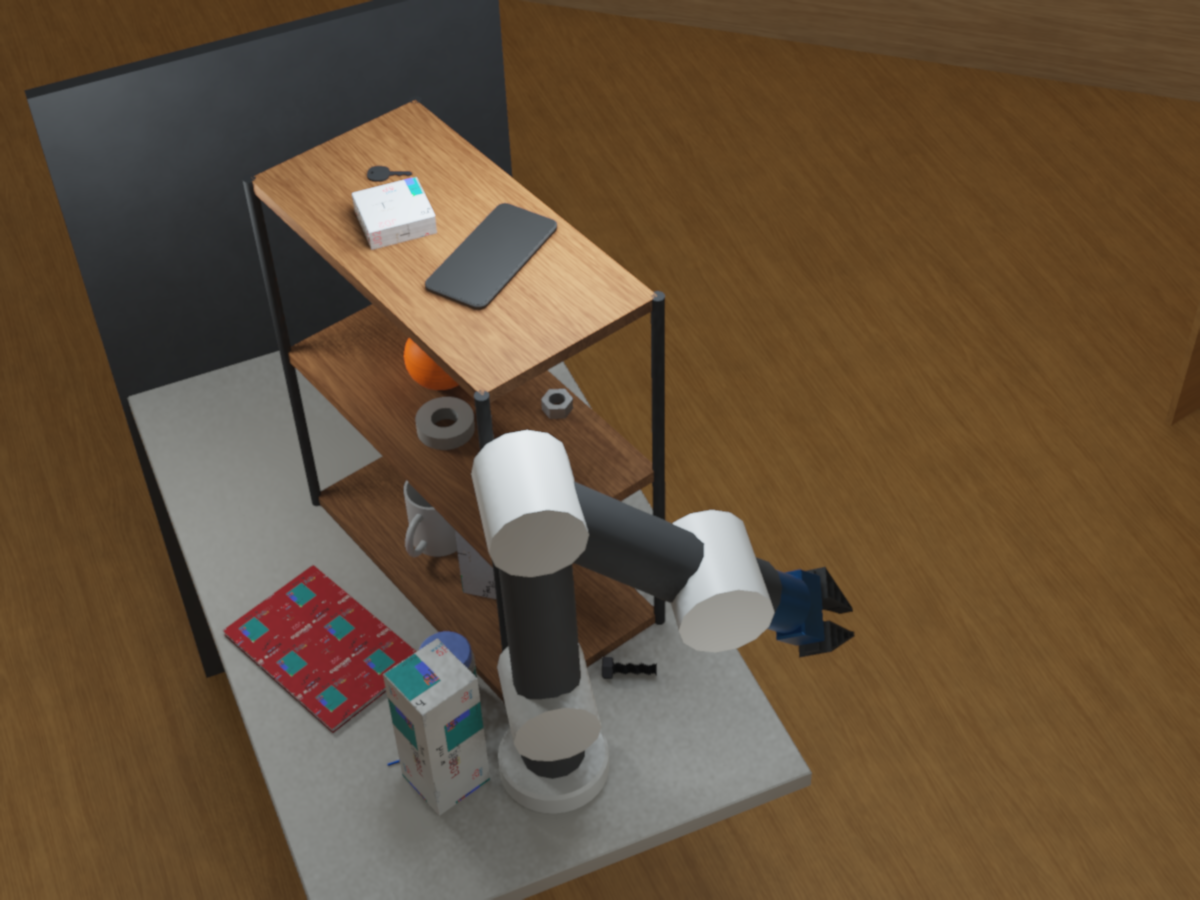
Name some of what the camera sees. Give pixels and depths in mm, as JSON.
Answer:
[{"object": "book", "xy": [320, 647], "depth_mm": 2281}]

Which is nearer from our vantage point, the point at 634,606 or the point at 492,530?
the point at 492,530

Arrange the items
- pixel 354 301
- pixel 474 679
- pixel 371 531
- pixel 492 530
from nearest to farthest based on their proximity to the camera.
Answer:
pixel 492 530
pixel 474 679
pixel 371 531
pixel 354 301

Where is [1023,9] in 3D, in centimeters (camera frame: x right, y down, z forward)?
(93.3, -97.1, 405.8)

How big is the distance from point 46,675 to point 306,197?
139.5 centimetres

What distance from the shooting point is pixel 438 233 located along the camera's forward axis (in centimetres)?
198.5

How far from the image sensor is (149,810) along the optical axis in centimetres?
291.5

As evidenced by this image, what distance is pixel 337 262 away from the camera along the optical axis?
1.96m

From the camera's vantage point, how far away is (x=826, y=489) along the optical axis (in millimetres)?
3340

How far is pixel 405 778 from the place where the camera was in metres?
2.16

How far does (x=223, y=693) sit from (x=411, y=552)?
2.922 ft

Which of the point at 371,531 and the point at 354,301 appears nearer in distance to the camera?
the point at 371,531

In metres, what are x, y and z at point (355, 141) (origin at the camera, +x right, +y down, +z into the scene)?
(-0.279, -0.352, 2.099)

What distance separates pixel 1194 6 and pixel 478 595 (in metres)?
2.43

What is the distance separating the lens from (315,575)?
7.742 ft

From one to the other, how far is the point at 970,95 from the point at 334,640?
241.2cm

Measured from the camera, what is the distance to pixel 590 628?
2281 mm

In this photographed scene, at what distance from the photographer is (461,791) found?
2.12 meters
